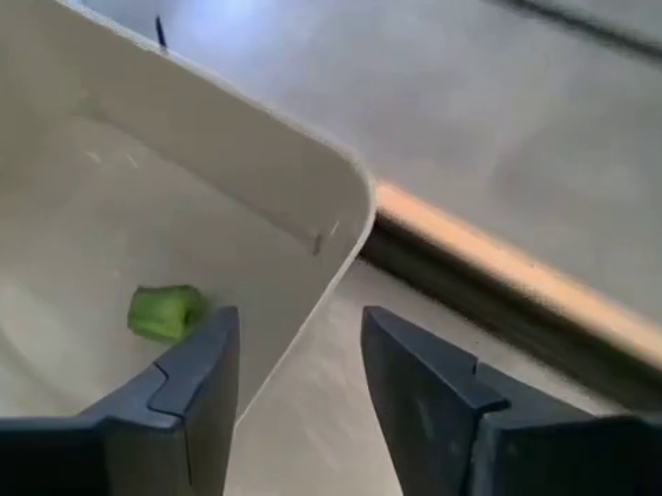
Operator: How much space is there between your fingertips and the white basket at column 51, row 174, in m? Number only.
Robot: 0.188
